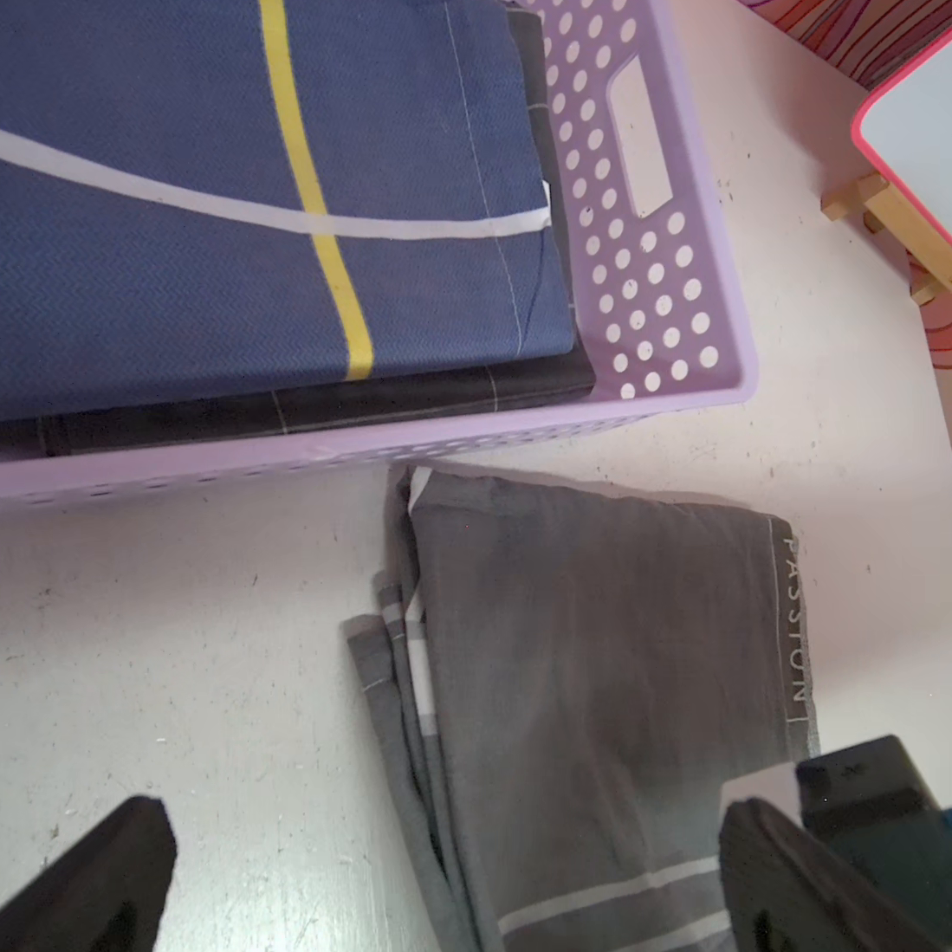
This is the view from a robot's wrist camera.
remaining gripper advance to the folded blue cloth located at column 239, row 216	0.139 m
